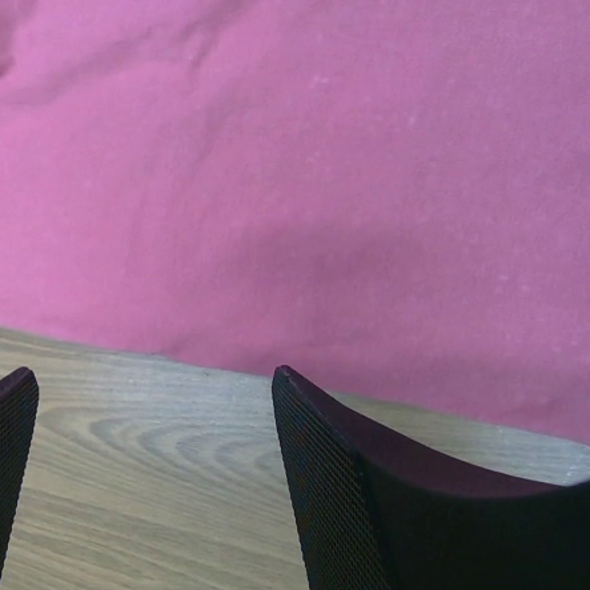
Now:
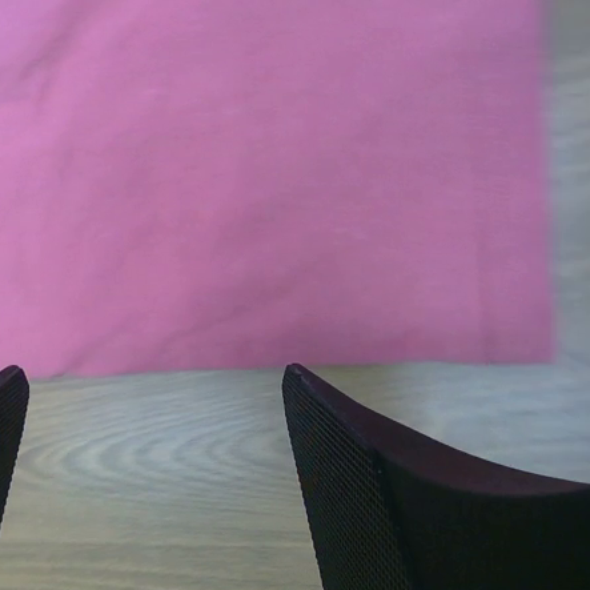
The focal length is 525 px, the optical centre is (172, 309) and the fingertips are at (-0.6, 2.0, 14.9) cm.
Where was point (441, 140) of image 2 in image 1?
out of view
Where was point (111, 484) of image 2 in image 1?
[184, 472]
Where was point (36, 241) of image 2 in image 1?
[159, 214]
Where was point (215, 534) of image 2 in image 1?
[279, 547]
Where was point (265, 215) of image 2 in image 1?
[417, 240]
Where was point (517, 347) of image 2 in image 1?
out of view
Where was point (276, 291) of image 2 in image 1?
[407, 323]
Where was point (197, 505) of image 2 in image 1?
[268, 515]
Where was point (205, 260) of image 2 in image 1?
[340, 274]
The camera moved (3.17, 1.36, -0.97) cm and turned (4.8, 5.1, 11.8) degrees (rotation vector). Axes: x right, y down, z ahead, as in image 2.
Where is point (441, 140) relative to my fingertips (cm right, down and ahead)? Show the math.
Same point in image 1: out of view, so can't triangulate
Depth by eye: about 19.0 cm
Right of the camera: about 9.9 cm
Down from the camera: about -6.2 cm
From the fingertips = (right, down, depth) - fingertips = (9.9, -6.2, 19.0) - (-0.6, 2.0, 14.9) = (10.5, -8.2, 4.1) cm
If I closed now, would that point be between the fingertips? no
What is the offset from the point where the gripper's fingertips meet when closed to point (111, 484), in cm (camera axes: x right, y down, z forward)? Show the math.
Same point in image 1: (184, 472)
Lens distortion: small
With the camera's turn undone = (184, 472) rotated by (-4.8, -5.1, -11.8) degrees = (176, 520)
Parallax in x = 176 - 111 = 65 px
Pixels from centre = 176 - 172 = 4 px
Depth = (focal length * move right - pixels from centre * move ahead) / parallax = (525 * 3.17 - 4 * (-0.97)) / 65 = (1664.25 - (-3.88)) / 65 = 1668.13 / 65 = 25.7 cm
Right of the camera = (x - centre x) * depth / focal length = (111 - 172) * 25.7 / 525 = -3.0 cm
Down from the camera = (y - centre y) * depth / focal length = (484 - 309) * 25.7 / 525 = 8.6 cm
From the fingertips = (right, down, depth) - fingertips = (-3.0, 8.6, 25.7) - (-0.6, 2.0, 14.9) = (-2.4, 6.6, 10.8) cm
If I closed now, would that point be between the fingertips? no
